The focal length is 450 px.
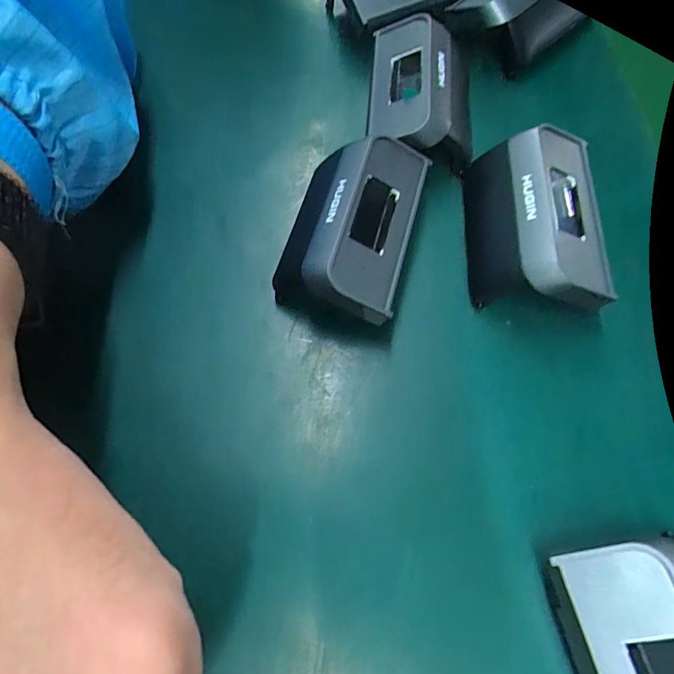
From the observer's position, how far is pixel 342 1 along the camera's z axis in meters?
0.246

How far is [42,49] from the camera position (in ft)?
0.467

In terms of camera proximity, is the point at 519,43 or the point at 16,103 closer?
the point at 16,103

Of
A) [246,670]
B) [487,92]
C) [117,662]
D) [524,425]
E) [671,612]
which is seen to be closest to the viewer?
[117,662]

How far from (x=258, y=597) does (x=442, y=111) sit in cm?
19.6

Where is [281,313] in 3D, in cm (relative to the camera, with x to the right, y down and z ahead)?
(-2.2, -0.9, 18.3)

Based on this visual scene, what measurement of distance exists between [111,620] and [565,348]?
0.544 ft

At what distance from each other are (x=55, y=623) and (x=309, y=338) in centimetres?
12.1

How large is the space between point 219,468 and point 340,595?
0.189ft

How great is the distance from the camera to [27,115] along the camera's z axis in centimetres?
13.7

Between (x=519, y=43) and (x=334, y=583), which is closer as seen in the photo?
(x=334, y=583)

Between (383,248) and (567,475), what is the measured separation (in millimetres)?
104

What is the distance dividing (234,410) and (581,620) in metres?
0.124

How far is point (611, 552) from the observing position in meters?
0.125

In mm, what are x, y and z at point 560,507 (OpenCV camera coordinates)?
(76, 58, 155)

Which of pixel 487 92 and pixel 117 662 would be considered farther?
pixel 487 92

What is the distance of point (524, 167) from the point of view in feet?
0.569

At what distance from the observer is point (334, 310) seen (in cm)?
16.9

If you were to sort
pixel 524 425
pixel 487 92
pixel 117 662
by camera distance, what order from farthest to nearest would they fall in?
pixel 487 92 > pixel 524 425 > pixel 117 662

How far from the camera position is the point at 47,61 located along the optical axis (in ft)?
0.471

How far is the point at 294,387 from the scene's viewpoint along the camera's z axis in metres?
0.170

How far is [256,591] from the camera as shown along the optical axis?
14.6 cm

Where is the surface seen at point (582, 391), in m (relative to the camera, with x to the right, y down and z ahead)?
(0.092, 0.020, 0.170)
